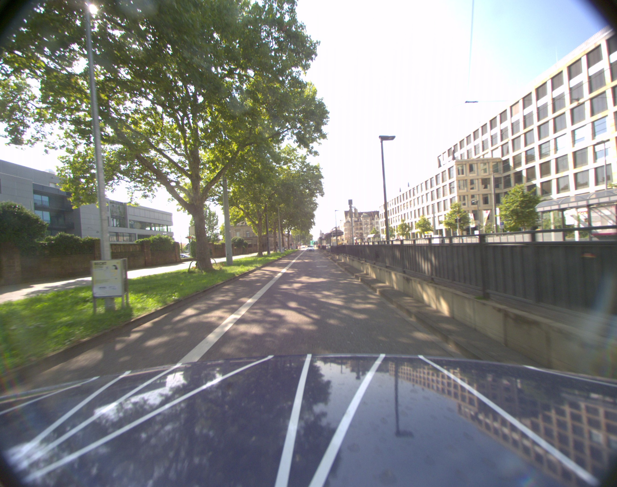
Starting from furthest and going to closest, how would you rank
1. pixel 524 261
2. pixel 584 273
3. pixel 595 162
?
1. pixel 595 162
2. pixel 524 261
3. pixel 584 273

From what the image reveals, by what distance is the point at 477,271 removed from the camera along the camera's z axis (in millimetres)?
3249

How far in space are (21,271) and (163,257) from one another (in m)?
11.3

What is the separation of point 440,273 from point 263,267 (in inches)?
523

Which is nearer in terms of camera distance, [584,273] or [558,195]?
[584,273]

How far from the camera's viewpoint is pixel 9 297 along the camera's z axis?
8.44 metres

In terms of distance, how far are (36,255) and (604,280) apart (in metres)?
21.2

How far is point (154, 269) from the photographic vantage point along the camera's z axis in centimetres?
1871

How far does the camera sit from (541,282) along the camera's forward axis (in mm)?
2348

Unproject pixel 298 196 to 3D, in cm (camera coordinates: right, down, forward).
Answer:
(-137, -593, 2582)

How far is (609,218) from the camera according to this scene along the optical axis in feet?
41.6

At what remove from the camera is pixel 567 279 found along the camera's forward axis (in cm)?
210

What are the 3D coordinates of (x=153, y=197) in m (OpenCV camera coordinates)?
(-13.52, -4.22, 18.81)

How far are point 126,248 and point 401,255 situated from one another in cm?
2231

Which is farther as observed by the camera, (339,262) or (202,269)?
(339,262)

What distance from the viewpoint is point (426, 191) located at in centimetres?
6479

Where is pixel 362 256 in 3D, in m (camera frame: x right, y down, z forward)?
(2.61, 0.54, 10.78)

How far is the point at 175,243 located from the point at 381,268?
24.8 m

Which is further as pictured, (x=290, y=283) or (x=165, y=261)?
(x=165, y=261)

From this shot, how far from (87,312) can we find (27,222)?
12162mm

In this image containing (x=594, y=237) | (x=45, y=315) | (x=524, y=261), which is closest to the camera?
(x=524, y=261)

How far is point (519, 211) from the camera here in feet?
93.6

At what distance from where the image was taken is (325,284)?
8921mm
